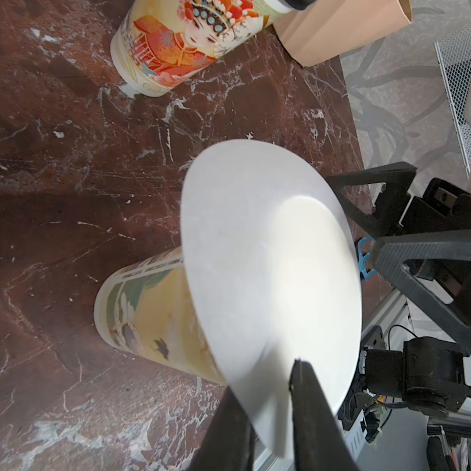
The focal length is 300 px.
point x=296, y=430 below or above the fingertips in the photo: below
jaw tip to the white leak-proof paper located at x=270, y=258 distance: 1.4 in
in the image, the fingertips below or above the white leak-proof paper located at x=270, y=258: below
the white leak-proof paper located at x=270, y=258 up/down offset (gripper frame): 1.1 in up
